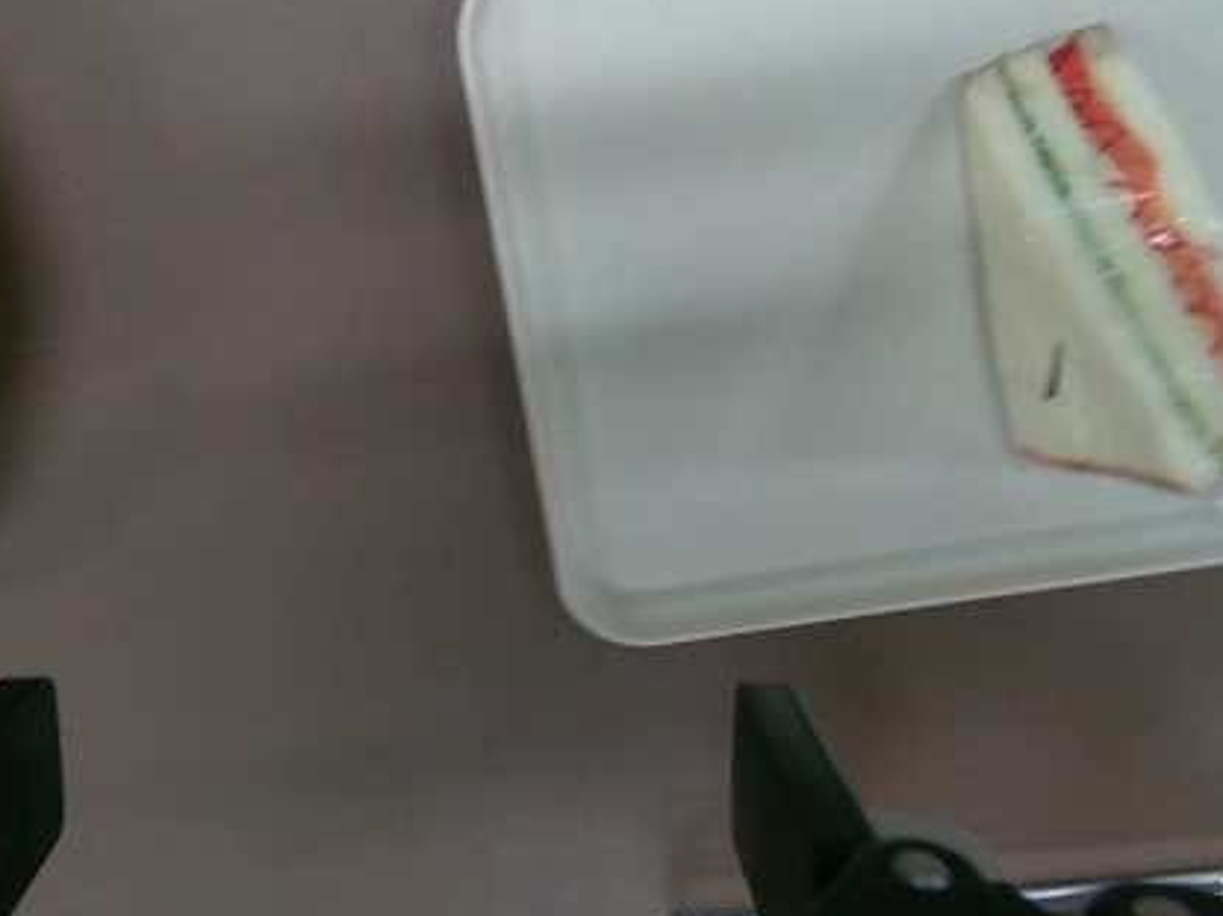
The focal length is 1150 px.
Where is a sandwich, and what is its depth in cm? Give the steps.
Location: (1130, 269)
Opposite edges: (996, 60), (1194, 491)
Span in the image = √((1194 - 996)² + (491 - 60)²) = 474 px
True span ≈ 14.6 cm
Distance = focal length · true span / span in the image = 1150 · 14.6 / 474 = 35.4 cm
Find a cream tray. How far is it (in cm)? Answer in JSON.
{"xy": [720, 195], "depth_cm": 38.9}
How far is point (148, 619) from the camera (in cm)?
45.4
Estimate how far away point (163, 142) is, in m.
0.387
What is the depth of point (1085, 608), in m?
0.442
